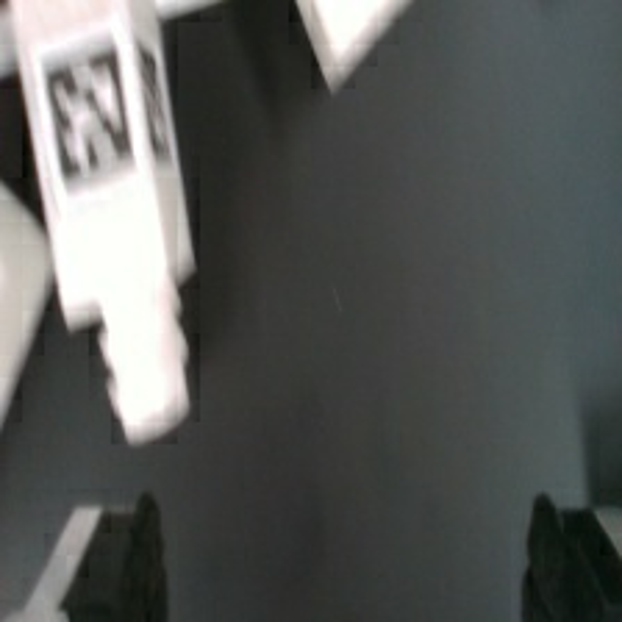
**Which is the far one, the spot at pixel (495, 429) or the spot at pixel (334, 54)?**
Looks like the spot at pixel (495, 429).

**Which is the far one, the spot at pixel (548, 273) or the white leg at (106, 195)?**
Looks like the spot at pixel (548, 273).

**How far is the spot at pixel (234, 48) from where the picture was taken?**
Depth: 14.8 centimeters.

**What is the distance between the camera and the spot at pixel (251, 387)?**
15.9 centimeters or so.

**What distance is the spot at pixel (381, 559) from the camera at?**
Close to 16.9 centimeters.

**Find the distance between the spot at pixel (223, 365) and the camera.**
15.8 centimeters.

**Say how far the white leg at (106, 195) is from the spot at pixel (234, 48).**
About 5.1 centimeters.

